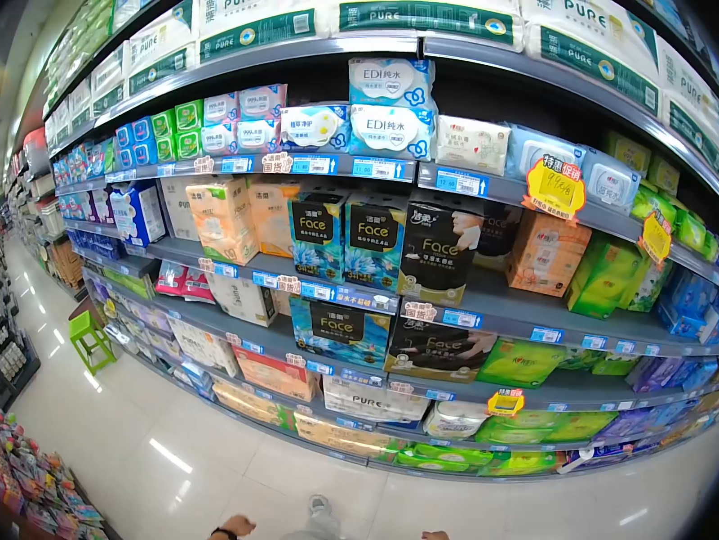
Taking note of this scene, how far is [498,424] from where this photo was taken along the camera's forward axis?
0.946 meters

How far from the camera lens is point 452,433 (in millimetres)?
1008

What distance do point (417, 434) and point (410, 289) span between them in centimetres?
89.1

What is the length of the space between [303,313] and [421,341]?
1.234 feet

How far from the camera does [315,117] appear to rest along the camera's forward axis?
494mm

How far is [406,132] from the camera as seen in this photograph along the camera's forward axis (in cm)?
46.1

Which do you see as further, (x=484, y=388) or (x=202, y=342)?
(x=202, y=342)

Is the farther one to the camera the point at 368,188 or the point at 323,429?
the point at 323,429

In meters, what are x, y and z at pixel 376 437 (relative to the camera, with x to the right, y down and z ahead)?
(0.094, 0.845, 1.211)

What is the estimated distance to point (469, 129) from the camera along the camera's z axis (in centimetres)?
43.8

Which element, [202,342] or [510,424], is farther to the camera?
[202,342]

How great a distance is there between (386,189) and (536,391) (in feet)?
2.955

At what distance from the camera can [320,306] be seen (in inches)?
32.27

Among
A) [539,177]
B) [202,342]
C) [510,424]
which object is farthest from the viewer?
[202,342]

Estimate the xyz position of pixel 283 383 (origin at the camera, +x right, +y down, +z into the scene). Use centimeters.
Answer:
(-35.0, 53.0, 117.5)

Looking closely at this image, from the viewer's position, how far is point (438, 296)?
2.122 ft

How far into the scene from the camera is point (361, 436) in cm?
123.8

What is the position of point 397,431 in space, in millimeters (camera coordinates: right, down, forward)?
(193, 774, 1162)

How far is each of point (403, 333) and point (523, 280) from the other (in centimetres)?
39.2

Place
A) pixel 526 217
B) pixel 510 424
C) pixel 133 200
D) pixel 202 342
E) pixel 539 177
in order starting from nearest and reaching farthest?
1. pixel 539 177
2. pixel 526 217
3. pixel 133 200
4. pixel 510 424
5. pixel 202 342

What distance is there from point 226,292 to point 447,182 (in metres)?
0.896

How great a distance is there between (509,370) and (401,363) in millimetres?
387

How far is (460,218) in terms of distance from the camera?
0.524 meters
